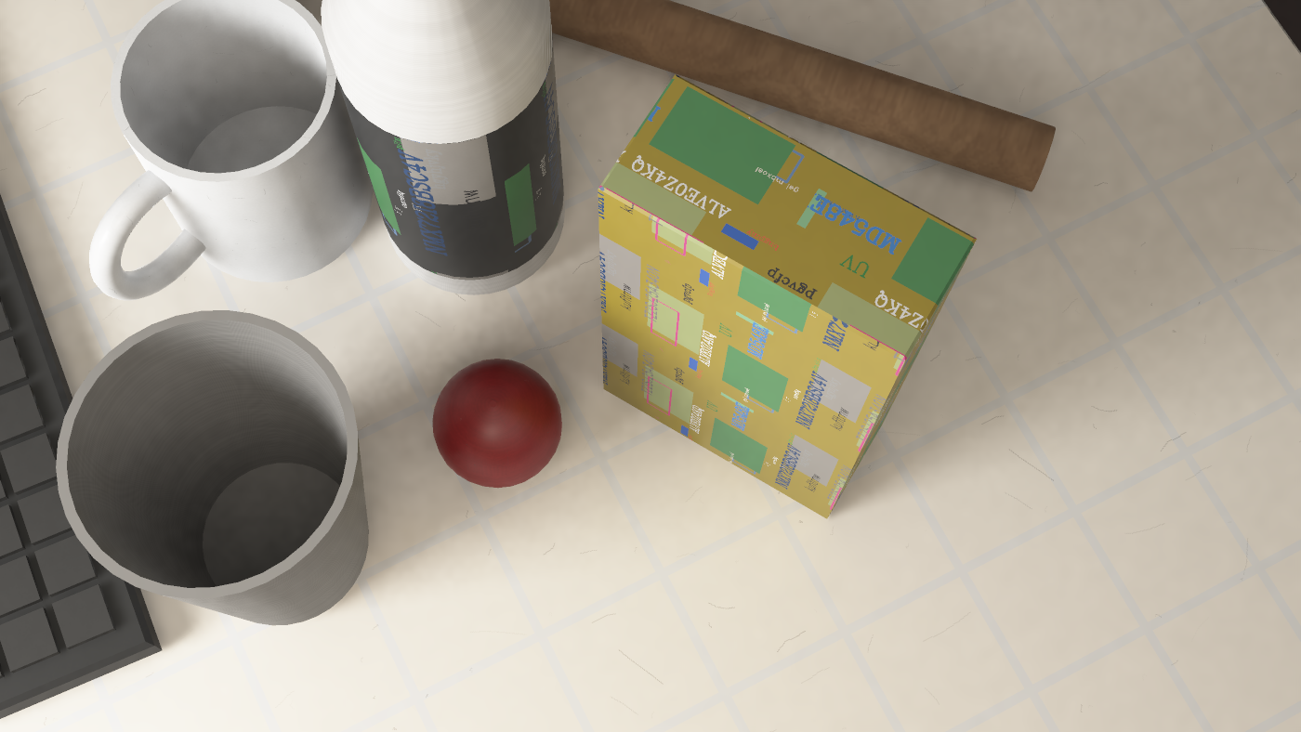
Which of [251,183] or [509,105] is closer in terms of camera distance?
[509,105]

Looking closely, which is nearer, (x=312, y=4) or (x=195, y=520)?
(x=195, y=520)

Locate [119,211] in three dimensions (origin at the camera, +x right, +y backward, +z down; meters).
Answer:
(-0.169, -0.544, -0.049)

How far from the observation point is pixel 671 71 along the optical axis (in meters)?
0.639

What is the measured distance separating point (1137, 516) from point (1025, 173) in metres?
0.128

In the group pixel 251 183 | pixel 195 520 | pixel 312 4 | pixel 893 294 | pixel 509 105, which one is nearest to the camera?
pixel 893 294

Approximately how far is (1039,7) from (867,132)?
0.310ft

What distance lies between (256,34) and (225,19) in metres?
0.014

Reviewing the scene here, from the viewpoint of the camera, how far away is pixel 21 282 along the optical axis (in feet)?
1.977

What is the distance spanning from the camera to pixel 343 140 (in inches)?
22.46

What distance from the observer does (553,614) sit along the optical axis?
1.909 feet

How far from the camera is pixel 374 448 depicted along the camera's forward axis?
1.967ft

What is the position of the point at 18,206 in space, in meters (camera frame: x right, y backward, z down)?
(-0.232, -0.626, -0.058)

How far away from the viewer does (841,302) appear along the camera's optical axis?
1.429 ft

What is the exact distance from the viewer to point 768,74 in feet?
2.044

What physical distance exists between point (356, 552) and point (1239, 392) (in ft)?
1.035

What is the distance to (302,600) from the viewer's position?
53.2 centimetres
